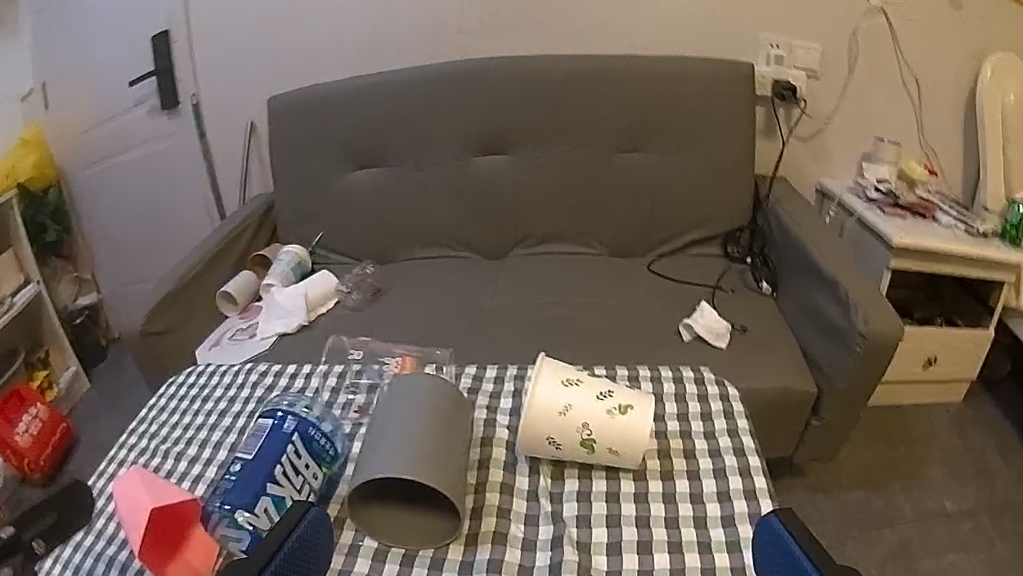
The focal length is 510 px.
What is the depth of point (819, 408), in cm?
74.2
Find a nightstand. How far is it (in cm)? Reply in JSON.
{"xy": [947, 304], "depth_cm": 102.6}
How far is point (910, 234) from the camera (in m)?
0.809
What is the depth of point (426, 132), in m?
1.019
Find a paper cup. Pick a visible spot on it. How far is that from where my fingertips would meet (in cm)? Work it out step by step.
Where the fingertips would meet: pixel (550, 500), depth ≈ 12.9 cm
Paper cup: pixel (579, 416), depth ≈ 31.1 cm
Forward = object depth - fingertip depth = 31.1 - 12.9 = 18.2 cm
Right of the fingertips ≈ 2.0 cm
Down from the fingertips ≈ -0.2 cm
Total distance = √(forward² + right² + down²) = √(18.2² + 2.0² + (-0.2)²) = 18.3 cm
